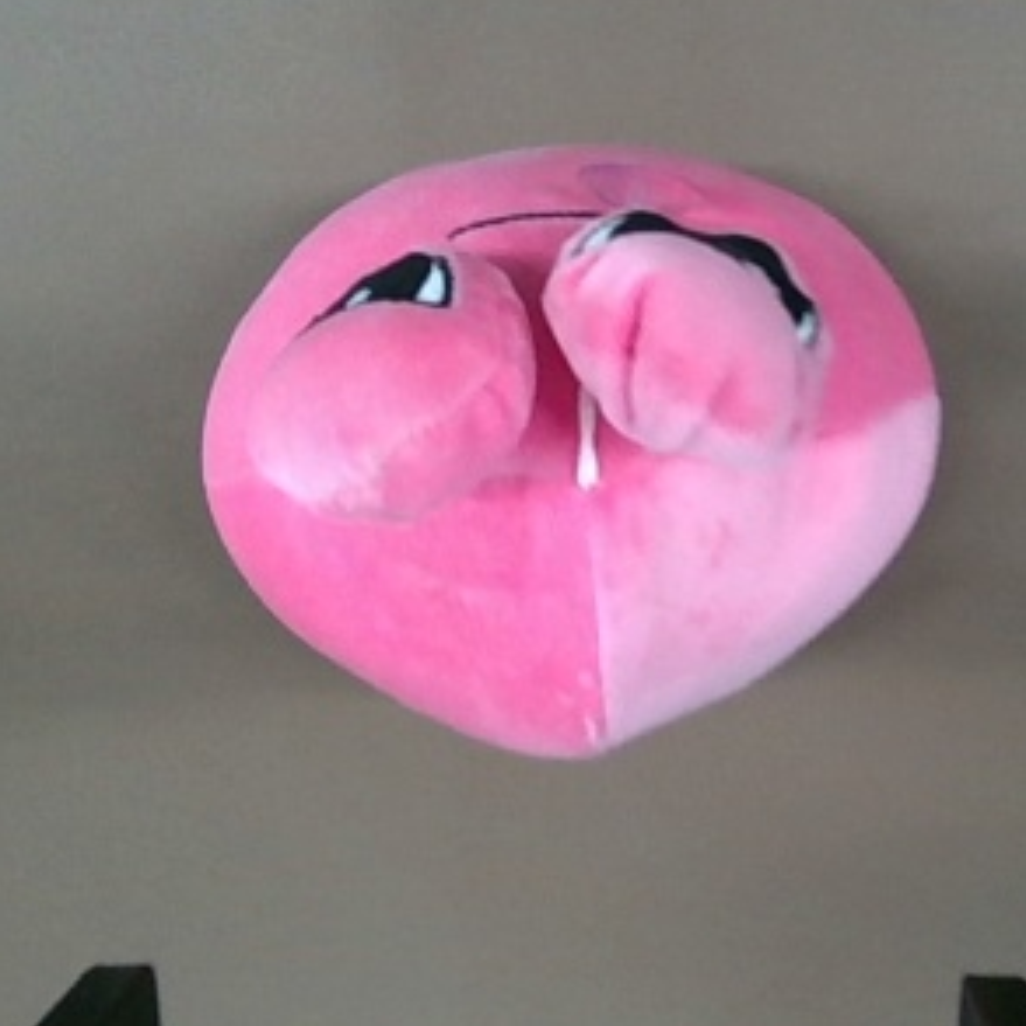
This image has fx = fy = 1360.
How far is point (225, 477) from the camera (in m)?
0.321
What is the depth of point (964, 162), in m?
0.399
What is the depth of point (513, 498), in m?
0.276
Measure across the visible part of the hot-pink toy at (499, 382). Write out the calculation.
True span: about 15.6 cm
Endpoints: (296, 247), (841, 610)
Span in pixels = sqrt((841 - 296)^2 + (610 - 247)^2) = 655 px
